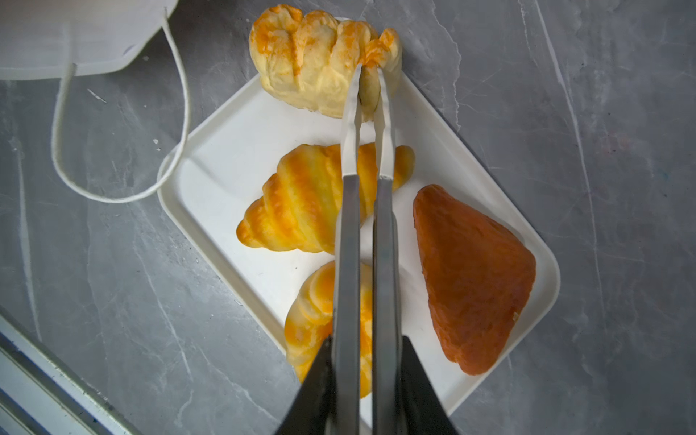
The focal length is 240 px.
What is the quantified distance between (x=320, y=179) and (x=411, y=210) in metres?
0.089

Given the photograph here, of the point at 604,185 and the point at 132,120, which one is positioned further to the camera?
the point at 604,185

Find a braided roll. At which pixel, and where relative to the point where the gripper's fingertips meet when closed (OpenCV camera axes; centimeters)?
(316,63), offset (-3.0, -14.1, 6.8)

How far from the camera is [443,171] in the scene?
0.725 feet

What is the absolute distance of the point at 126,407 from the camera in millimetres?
204

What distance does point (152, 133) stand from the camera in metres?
0.213

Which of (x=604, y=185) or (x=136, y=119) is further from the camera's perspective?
(x=604, y=185)

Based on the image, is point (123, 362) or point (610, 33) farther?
point (610, 33)

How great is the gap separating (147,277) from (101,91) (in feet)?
0.515

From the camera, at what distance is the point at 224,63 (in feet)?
0.715

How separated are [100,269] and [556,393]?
0.414 metres

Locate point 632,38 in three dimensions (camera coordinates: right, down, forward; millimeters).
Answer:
(264, -159, 240)

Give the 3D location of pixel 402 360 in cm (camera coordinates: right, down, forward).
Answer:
(1.1, 4.2, 7.3)

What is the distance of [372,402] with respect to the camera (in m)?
0.067

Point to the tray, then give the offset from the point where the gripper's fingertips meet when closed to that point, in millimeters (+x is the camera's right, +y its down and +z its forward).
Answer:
(226, 150), offset (-119, -99, 118)

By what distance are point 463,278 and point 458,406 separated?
127 mm

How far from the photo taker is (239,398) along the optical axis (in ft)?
0.685

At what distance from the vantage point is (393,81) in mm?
172

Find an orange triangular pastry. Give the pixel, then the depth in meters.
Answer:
(474, 274), 0.173 meters

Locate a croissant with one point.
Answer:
(301,203)

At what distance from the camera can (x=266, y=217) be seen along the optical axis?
0.178 meters
